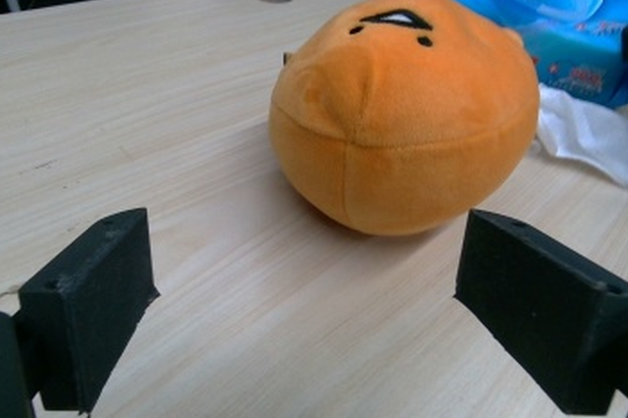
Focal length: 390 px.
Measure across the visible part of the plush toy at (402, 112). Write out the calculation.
Actual size: about 11.1 cm
Edge pixels: (313, 202), (491, 23)
Size in the image = sqrt((491 - 313)^2 + (202 - 23)^2) = 252 px
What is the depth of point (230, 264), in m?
0.192
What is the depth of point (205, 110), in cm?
28.6
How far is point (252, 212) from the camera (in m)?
0.217
